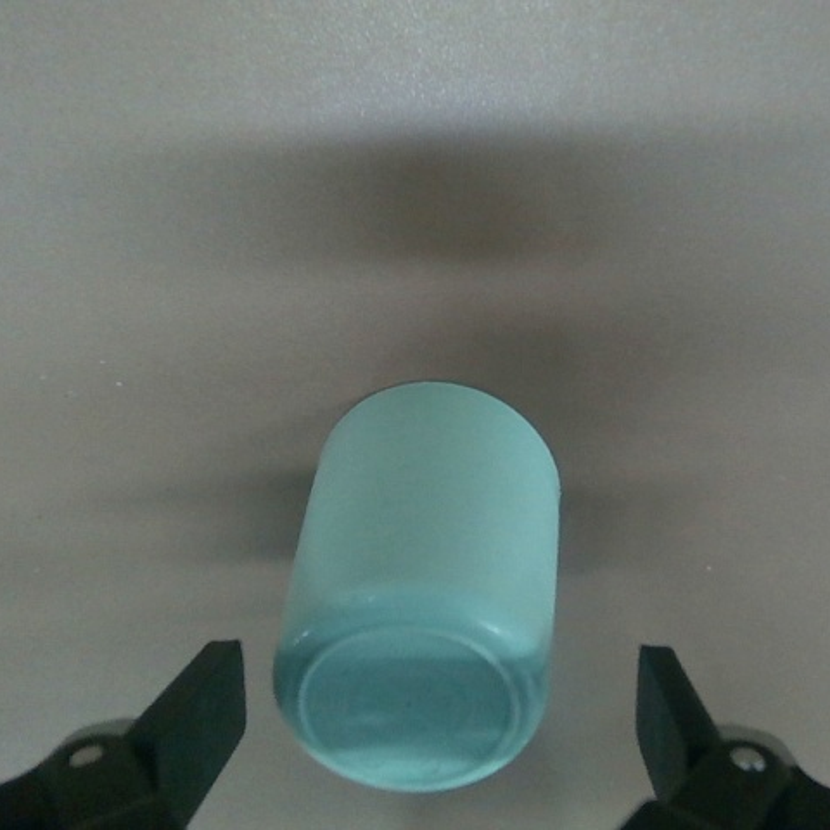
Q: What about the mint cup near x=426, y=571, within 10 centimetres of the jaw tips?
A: Yes.
